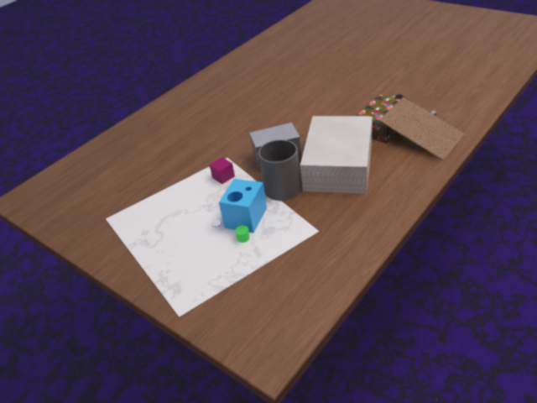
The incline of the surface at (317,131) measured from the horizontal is 0°.
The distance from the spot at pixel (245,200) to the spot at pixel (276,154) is 172 mm.
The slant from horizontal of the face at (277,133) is 0°.
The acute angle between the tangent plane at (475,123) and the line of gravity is 90°.
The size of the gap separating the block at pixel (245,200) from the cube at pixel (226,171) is 88 mm.
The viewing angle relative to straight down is 50°.
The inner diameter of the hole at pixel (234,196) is 35 mm.
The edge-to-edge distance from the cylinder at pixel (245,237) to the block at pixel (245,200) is 5 mm.
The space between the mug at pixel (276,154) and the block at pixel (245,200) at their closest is 31 mm.
